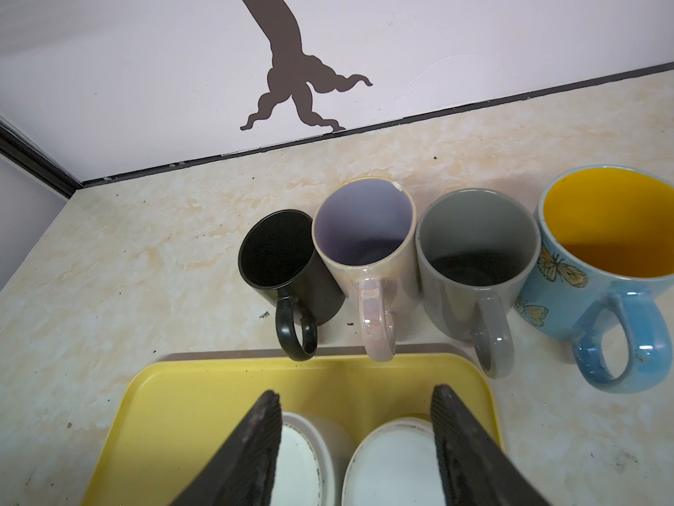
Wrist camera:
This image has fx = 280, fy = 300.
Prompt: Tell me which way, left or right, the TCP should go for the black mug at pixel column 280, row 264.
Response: Left, as far as I can tell.

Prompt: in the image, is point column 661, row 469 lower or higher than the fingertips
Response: Point column 661, row 469 is lower in the image.

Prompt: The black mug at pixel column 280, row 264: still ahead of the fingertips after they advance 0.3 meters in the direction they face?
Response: No.

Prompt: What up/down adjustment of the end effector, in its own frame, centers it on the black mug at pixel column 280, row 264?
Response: It's 0.076 meters down.

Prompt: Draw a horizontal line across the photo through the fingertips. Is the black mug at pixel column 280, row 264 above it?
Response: Yes.

